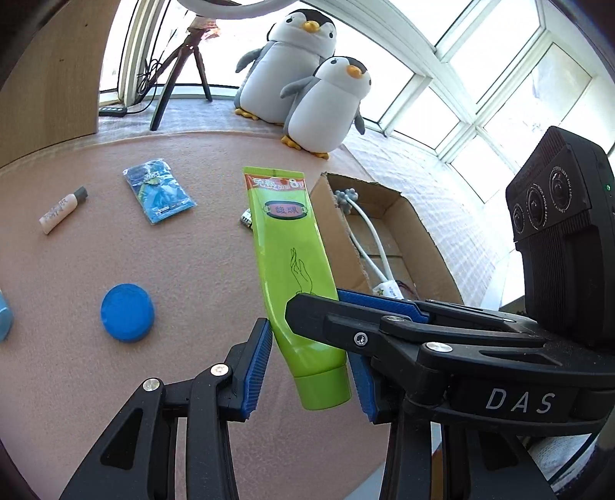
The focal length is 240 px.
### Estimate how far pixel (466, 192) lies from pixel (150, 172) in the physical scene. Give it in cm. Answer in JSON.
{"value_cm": 148.8}

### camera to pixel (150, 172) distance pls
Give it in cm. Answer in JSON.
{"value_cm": 23.1}

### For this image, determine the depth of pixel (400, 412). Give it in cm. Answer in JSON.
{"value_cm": 6.0}

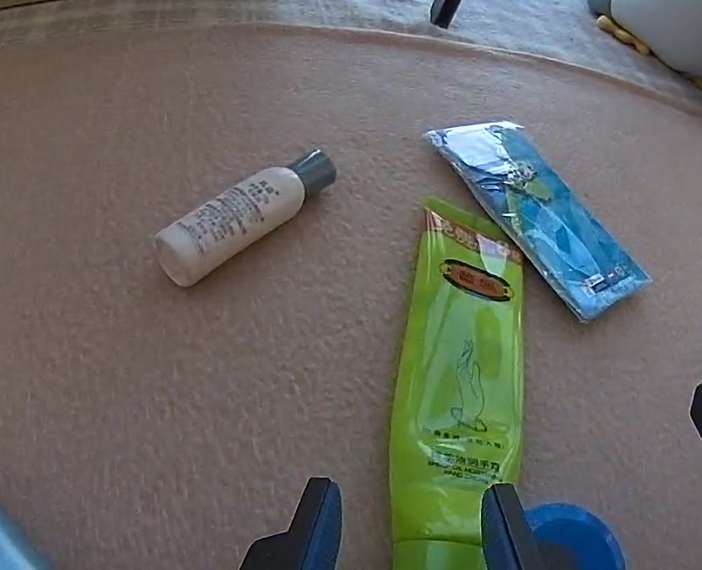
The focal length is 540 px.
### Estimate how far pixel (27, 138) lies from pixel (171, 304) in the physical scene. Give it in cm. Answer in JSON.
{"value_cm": 11.1}

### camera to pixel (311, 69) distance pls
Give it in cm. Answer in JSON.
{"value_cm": 25.4}

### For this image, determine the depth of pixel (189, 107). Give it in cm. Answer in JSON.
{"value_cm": 22.1}

